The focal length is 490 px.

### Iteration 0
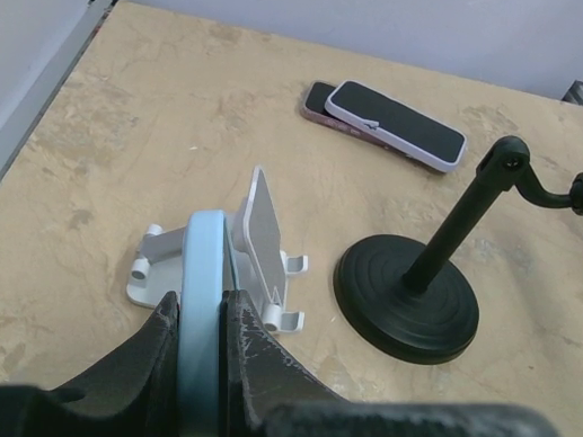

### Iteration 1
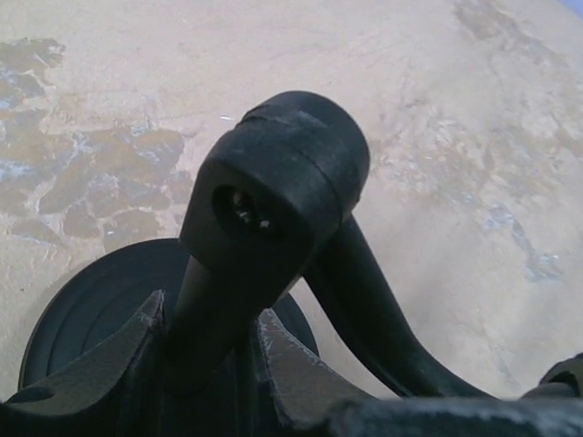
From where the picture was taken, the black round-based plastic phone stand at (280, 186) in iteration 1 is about 0.072 m away.
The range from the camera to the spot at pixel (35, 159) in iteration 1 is 0.211 m.
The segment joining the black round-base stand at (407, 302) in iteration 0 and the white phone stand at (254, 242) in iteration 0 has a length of 0.147 m.
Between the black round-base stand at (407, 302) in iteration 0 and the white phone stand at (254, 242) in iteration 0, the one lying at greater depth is the black round-base stand.
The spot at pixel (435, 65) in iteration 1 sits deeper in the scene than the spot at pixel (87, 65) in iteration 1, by 0.134 m.
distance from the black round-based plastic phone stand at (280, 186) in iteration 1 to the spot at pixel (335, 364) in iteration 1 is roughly 0.167 m
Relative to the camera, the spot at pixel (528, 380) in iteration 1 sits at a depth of 0.262 m.
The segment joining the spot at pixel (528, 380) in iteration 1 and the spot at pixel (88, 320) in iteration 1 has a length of 0.221 m.
